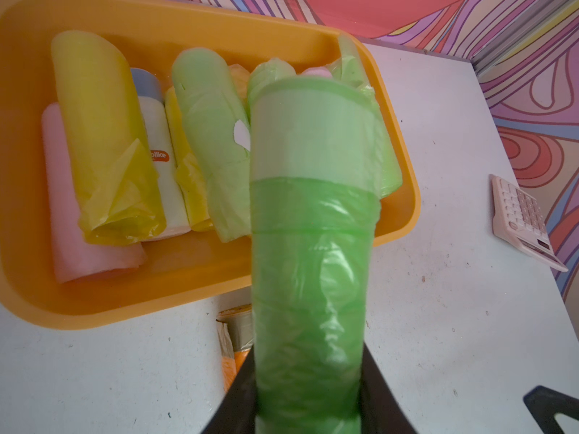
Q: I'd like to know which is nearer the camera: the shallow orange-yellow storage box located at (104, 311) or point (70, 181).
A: The closer one is the shallow orange-yellow storage box located at (104, 311).
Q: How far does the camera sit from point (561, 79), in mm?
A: Maybe 430 mm.
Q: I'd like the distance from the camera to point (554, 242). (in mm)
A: I'd say 467 mm.
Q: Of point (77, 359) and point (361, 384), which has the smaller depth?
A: It looks like point (361, 384) is nearer.
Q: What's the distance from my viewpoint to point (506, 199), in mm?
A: 401 mm.
